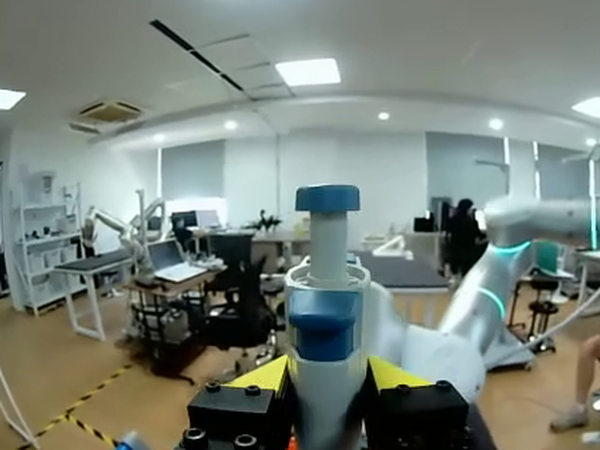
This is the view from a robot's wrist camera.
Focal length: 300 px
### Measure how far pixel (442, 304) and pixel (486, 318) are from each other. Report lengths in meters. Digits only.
3.494

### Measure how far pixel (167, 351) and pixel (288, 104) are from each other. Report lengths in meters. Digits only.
3.139

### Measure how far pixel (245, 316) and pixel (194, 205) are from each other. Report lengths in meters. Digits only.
4.628

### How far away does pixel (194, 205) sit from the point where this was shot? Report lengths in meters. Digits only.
5.806

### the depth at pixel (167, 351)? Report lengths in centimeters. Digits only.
233.6

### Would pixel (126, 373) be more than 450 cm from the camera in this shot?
nope

